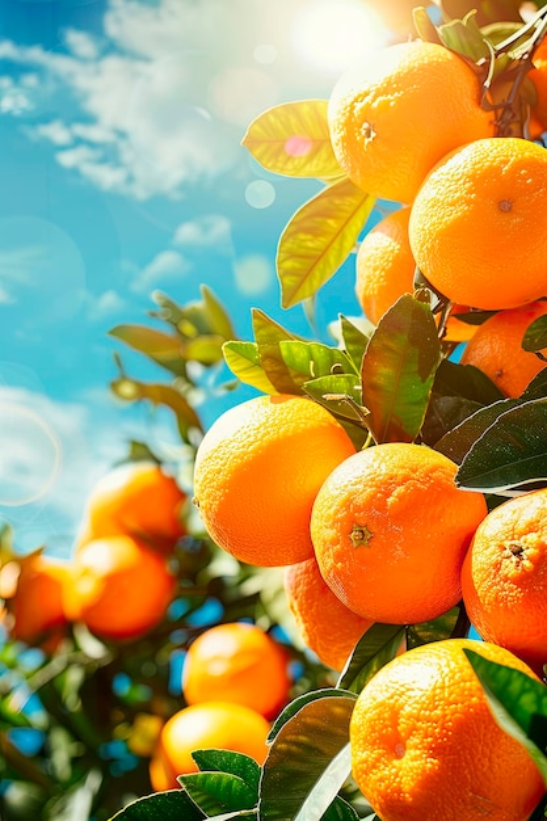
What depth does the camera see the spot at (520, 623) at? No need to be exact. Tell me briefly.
It's about 49 cm away.
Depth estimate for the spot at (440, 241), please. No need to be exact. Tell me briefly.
It's about 56 cm away.
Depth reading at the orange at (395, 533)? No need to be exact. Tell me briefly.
Its depth is about 51 cm.
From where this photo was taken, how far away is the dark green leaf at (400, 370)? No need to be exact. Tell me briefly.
It's 56 cm away.
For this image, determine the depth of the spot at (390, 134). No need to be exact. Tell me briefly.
The depth is 60 cm.
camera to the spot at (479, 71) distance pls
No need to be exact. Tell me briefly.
62 cm, roughly.
